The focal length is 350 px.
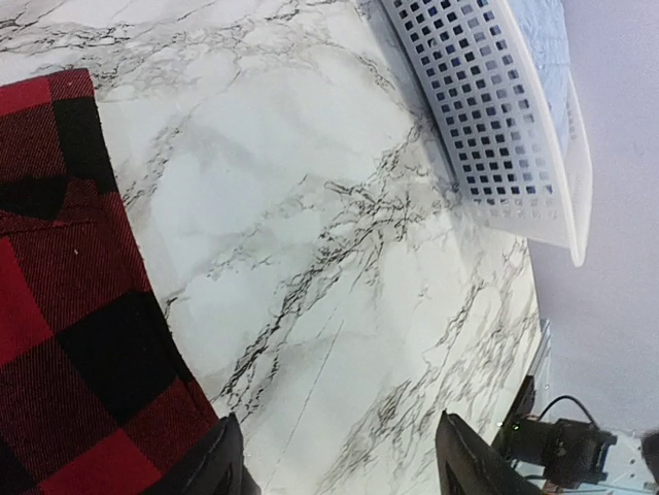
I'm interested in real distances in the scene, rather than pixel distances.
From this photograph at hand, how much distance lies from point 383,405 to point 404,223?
130 millimetres

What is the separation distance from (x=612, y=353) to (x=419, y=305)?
47.9cm

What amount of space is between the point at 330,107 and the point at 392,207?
0.263 ft

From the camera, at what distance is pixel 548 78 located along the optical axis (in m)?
0.301

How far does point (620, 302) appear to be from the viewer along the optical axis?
41.1 centimetres

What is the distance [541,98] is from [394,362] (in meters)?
0.202

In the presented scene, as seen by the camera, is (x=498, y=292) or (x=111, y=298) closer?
(x=111, y=298)

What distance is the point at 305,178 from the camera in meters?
0.188

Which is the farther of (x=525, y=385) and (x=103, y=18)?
(x=525, y=385)

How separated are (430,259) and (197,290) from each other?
0.181 meters

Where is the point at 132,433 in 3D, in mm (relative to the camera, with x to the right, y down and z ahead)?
(-69, 61, 94)

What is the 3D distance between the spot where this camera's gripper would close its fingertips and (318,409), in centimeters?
10.5

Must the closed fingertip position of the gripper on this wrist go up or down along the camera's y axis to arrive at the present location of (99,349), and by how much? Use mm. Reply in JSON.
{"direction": "up", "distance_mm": 22}

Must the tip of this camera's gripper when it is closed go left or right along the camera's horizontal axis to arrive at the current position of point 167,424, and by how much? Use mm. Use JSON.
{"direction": "left", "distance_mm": 61}

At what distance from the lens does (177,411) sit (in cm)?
10.8

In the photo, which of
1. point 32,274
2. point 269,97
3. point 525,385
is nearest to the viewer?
point 32,274

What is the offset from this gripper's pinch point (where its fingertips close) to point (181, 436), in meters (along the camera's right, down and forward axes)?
(-0.057, 0.013, 0.013)

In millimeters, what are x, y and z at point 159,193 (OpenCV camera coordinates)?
(-77, -26, 136)

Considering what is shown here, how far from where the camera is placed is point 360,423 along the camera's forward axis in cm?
21.3

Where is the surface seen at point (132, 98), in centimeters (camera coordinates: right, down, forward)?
(-9.0, -6.9, 12.6)

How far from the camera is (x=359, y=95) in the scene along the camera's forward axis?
0.719 ft

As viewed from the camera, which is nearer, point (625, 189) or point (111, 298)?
point (111, 298)

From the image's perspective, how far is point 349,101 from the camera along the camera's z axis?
0.212 m

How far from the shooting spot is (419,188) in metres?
0.259

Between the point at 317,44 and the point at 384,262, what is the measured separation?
150 mm

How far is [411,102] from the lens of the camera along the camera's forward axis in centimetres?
25.8

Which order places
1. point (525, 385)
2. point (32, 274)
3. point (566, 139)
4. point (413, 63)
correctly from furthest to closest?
point (525, 385), point (566, 139), point (413, 63), point (32, 274)
